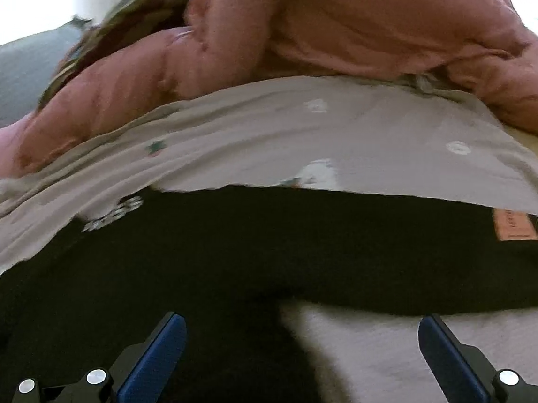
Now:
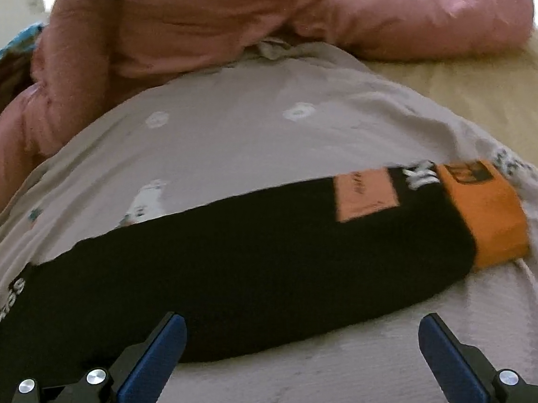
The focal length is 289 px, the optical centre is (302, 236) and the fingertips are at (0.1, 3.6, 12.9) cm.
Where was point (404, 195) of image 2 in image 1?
out of view
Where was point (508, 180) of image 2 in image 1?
out of view
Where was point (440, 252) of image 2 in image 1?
out of view
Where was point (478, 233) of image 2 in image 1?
out of view
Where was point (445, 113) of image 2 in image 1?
out of view
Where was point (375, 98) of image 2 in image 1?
[518, 158]
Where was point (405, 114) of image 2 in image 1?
out of view
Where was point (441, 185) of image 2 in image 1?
out of view
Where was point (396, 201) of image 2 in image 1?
out of view
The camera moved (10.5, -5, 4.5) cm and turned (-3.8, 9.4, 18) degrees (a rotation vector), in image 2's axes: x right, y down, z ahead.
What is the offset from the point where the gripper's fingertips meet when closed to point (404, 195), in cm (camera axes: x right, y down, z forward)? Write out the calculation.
Match in image 1: out of view, so can't triangulate
Estimated depth ≈ 18.5 cm
Right of the camera ≈ 6.9 cm
Down from the camera ≈ -2.8 cm
From the fingertips = (right, down, depth) - fingertips = (6.9, -2.8, 18.5) - (0.1, 3.6, 12.9) = (6.8, -6.4, 5.6) cm
Between the fingers? no
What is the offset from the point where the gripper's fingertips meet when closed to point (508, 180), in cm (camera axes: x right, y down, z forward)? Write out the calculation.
Match in image 1: out of view, so can't triangulate
Estimated depth ≈ 16.9 cm
Right of the camera ≈ 15.1 cm
Down from the camera ≈ -4.1 cm
From the fingertips = (right, down, depth) - fingertips = (15.1, -4.1, 16.9) - (0.1, 3.6, 12.9) = (15.0, -7.7, 4.0) cm
Between the fingers? no
